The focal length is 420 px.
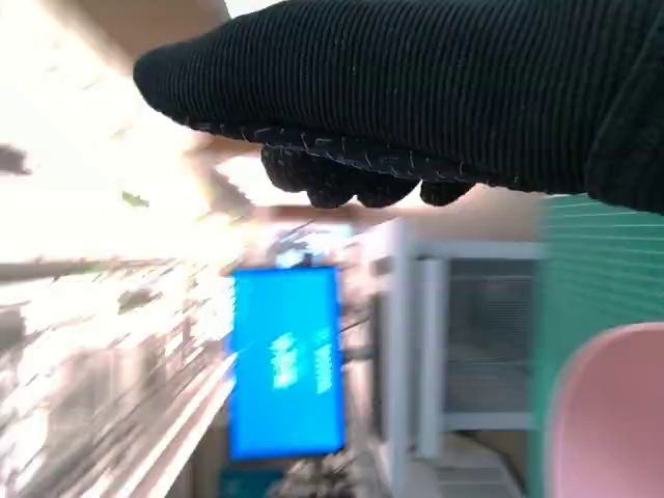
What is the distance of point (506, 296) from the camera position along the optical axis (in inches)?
47.38

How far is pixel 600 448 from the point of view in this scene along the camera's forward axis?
0.196 m

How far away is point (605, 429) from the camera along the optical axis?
195mm

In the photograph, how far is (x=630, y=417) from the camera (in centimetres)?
19.1

